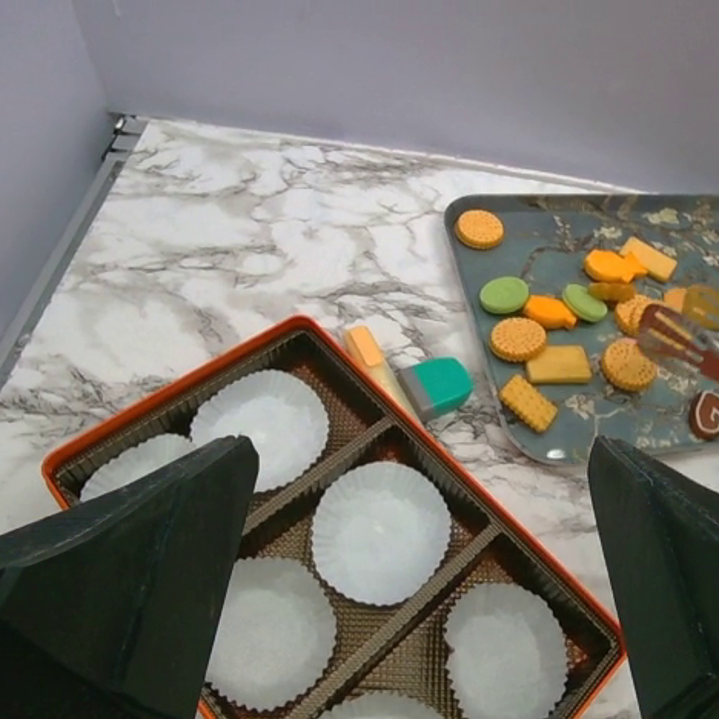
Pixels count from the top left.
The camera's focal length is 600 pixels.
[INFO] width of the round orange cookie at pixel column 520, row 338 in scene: 5 cm
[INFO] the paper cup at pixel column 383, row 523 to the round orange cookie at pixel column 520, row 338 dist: 20 cm
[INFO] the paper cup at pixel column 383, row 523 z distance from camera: 42 cm
